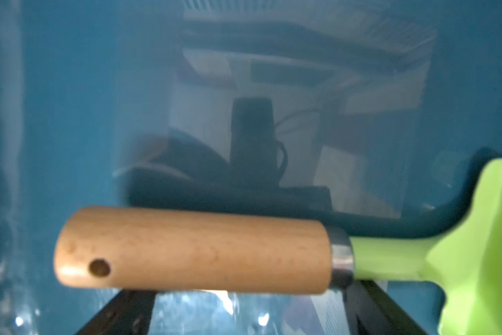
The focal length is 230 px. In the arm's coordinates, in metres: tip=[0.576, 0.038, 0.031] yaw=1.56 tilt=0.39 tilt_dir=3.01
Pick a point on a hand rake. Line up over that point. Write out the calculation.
Hand rake: pixel (195, 248)
Where the gripper would land: (251, 281)
Error right in the image ≈ -0.018 m
Error up in the image ≈ 0.025 m
Image right, in the arm's axes = (cos(yaw), sin(yaw)) = (cos(1.56), sin(1.56)) = (0.011, 1.000)
Image up, in the arm's axes = (-sin(yaw), cos(yaw)) = (-1.000, 0.011)
Move = error right × image right + error up × image up = -0.018 × (0.011, 1.000) + 0.025 × (-1.000, 0.011) = (-0.025, -0.018) m
Goal = tip + move = (0.576, 0.038) + (-0.025, -0.018) = (0.551, 0.020) m
Distance to move = √((-0.025)² + (-0.018)²) = 0.031 m
Lined up already (within 0.02 m)? 0.031 ≥ 0.02, so no
